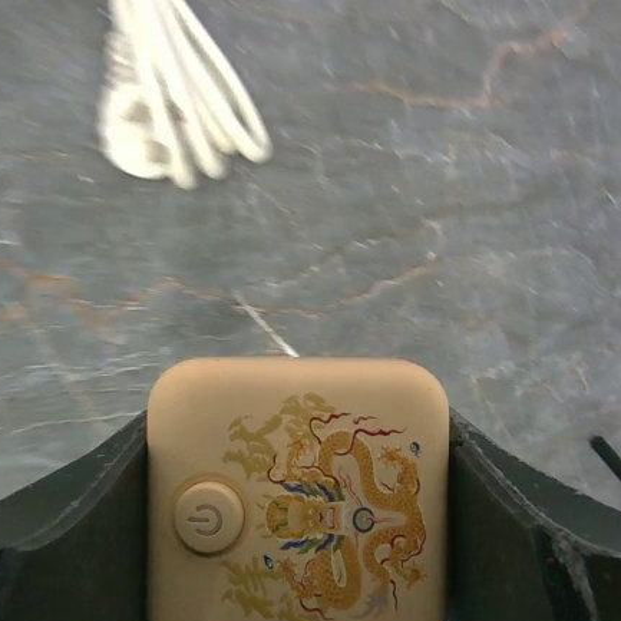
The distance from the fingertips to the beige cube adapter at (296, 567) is 4.5 centimeters.
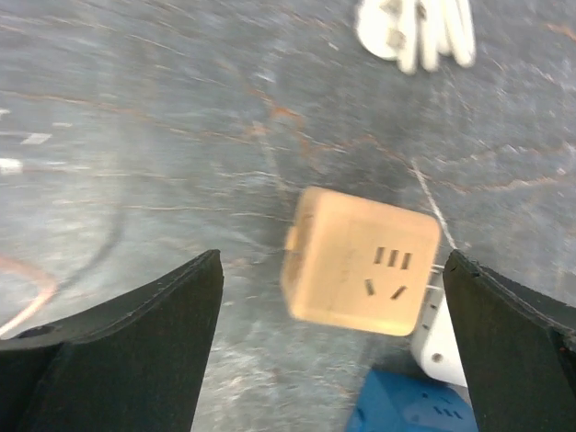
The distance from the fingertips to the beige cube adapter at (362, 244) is 2.2 centimeters.
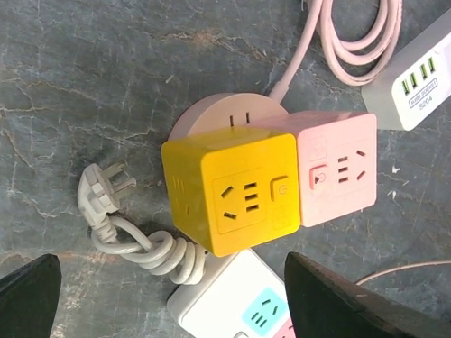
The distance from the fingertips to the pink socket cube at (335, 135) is 13.5 centimeters.
